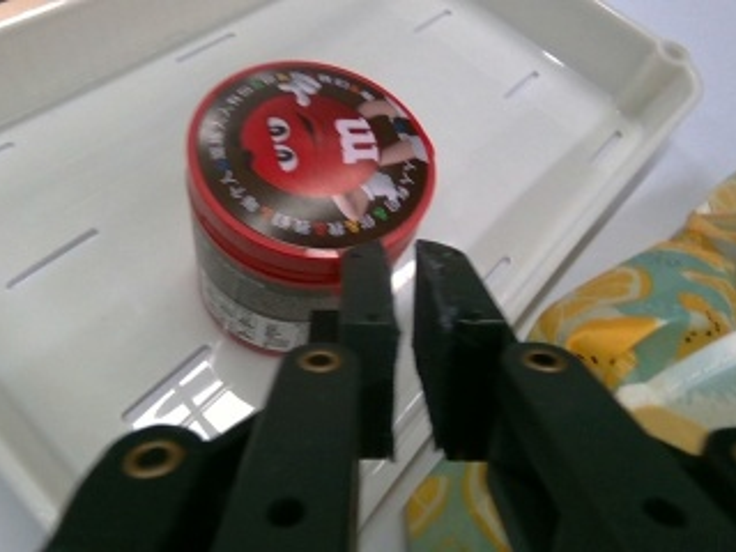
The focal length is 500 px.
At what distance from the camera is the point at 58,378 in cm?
16.0

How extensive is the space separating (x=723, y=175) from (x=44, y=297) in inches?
12.96

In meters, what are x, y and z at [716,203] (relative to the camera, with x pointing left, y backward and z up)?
(-0.146, -0.214, 0.030)

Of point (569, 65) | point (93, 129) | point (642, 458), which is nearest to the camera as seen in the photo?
point (642, 458)

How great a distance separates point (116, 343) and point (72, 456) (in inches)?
1.49

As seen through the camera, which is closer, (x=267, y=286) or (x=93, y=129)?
(x=267, y=286)

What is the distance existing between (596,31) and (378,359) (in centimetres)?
26.4

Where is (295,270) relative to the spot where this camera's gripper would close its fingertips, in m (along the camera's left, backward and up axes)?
(0.023, -0.008, 0.003)

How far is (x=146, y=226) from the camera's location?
0.192m

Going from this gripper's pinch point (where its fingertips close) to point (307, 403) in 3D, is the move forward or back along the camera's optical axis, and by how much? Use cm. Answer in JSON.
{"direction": "back", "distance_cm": 4.8}

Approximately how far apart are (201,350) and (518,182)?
16.2 cm

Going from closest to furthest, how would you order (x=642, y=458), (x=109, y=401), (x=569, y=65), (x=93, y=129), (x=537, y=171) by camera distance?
(x=642, y=458) < (x=109, y=401) < (x=93, y=129) < (x=537, y=171) < (x=569, y=65)

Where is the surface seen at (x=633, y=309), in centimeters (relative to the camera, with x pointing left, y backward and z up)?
(-7.4, -14.1, -0.9)

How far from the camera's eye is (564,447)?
0.058m

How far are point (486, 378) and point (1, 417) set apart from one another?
0.153 m

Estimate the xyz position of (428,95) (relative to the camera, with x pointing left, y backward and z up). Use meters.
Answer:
(-0.031, -0.256, 0.092)

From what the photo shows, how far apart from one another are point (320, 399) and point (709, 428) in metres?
0.101

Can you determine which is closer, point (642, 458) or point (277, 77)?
point (642, 458)

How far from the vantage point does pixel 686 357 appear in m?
0.128

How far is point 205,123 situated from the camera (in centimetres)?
12.3

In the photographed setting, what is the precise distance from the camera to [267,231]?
0.115 m

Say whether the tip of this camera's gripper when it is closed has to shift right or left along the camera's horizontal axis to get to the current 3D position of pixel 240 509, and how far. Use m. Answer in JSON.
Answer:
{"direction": "left", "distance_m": 0.018}

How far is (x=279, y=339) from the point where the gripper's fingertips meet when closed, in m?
0.060

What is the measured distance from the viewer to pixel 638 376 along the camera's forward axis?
0.126m

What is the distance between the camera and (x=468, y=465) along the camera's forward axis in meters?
0.159

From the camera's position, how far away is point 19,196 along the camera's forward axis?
0.187m

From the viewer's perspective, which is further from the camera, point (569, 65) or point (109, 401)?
point (569, 65)
